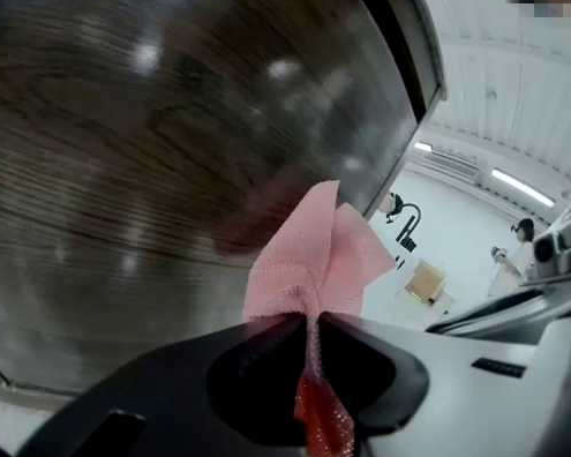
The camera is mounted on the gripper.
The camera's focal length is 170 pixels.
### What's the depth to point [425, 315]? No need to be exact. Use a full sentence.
Point [425, 315] lies at roughly 2.5 m from the camera.

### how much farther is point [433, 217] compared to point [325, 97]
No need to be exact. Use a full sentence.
Subtracting the depth of point [325, 97] from that of point [433, 217] gives 2.9 m.

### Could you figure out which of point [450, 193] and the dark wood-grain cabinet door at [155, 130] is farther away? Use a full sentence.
Of point [450, 193] and the dark wood-grain cabinet door at [155, 130], the more remote from the camera is point [450, 193].

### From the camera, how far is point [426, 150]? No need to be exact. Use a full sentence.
The camera is separated from point [426, 150] by 2.8 m.

